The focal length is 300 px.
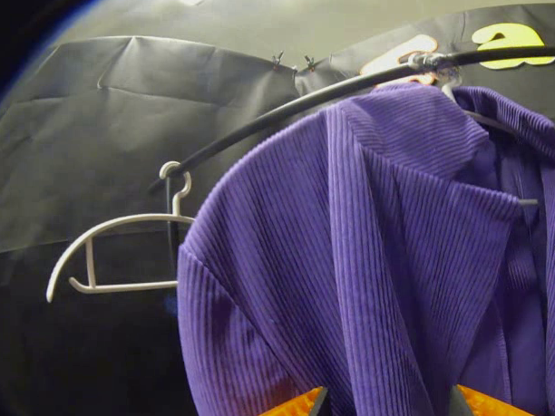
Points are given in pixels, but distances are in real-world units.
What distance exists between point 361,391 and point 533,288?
17.9 centimetres

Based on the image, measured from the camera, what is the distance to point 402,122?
6.29 inches

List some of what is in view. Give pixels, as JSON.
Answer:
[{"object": "purple shirt", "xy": [396, 290]}]

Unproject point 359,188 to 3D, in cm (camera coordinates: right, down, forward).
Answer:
(4.0, -1.1, 14.0)

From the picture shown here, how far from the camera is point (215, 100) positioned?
2.621ft

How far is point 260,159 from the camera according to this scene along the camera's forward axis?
159 mm

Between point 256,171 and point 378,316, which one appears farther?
point 256,171

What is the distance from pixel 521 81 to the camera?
45.0 centimetres

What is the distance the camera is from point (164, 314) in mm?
487

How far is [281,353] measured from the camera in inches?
5.01

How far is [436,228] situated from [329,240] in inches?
2.52

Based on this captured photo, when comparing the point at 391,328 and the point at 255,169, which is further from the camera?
the point at 255,169

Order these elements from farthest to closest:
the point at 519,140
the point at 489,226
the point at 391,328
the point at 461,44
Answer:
the point at 461,44
the point at 519,140
the point at 489,226
the point at 391,328

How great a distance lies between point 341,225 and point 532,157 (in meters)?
0.179

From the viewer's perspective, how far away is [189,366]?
11.9cm

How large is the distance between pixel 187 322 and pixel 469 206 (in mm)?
167

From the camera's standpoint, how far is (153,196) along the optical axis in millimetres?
557

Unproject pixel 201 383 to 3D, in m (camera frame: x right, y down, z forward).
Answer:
(-0.045, 0.089, 0.114)
